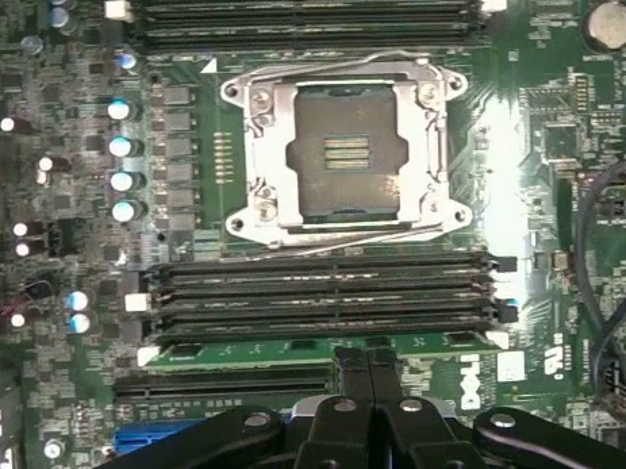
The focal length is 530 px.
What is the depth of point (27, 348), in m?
0.22
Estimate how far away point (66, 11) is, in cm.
21.6
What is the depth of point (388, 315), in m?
0.23
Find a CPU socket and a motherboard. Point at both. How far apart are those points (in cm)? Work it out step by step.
CPU socket: at (344, 135), depth ≈ 22.2 cm
Motherboard: at (239, 161), depth ≈ 22.4 cm
Difference in the image plane ≈ 4.5 cm
Depth difference = 22.4 - 22.2 = 0.2 cm
Total distance = √(difference in the image plane² + depth difference²) = √(4.5² + 0.2²) = 4.5 cm
